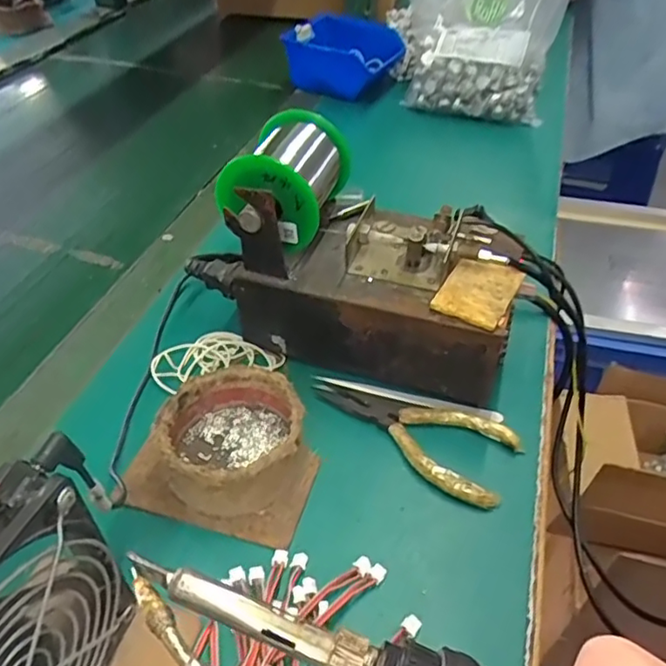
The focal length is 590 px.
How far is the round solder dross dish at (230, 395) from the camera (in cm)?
35.0
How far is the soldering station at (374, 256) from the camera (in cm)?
40.8
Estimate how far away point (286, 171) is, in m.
0.359
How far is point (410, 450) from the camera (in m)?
0.369
